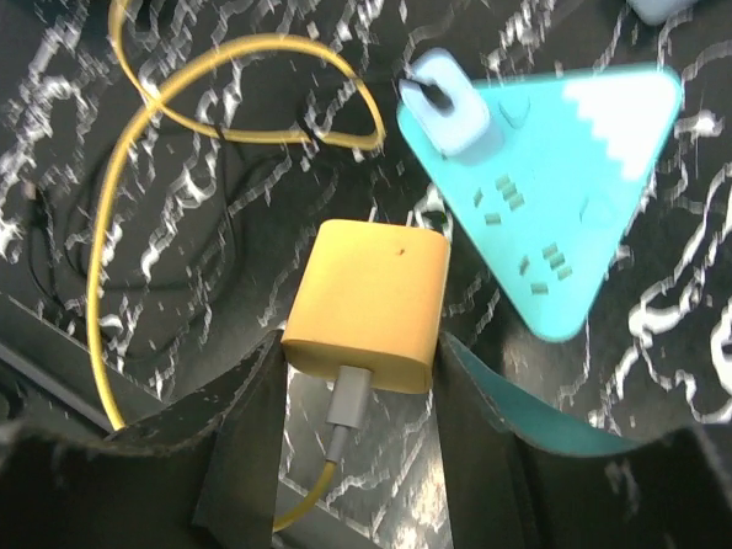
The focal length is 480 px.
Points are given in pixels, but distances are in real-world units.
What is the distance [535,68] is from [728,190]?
0.406ft

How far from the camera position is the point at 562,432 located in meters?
0.072

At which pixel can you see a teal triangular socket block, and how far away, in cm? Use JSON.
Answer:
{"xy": [560, 190], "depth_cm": 23.3}

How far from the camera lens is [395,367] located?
0.127m

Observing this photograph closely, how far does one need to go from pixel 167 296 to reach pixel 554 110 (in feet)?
0.837

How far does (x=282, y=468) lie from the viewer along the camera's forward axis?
288 millimetres

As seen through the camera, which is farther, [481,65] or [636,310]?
[481,65]

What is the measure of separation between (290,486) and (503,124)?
0.237 meters

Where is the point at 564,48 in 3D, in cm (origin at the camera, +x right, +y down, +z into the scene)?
(11.5, -13.2, 28.0)

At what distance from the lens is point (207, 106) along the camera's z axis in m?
0.326

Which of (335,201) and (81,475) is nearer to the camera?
(81,475)

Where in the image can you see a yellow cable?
(188, 122)

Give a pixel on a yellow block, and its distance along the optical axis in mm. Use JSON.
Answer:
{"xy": [367, 303], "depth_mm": 131}

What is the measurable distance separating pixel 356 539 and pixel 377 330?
20.4 centimetres

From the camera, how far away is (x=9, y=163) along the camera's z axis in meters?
0.357

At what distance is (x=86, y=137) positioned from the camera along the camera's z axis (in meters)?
0.344

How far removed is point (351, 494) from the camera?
27.8cm

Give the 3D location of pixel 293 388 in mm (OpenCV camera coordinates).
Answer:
(-44, 69, 292)

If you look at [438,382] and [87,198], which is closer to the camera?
[438,382]

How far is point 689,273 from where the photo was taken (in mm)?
253
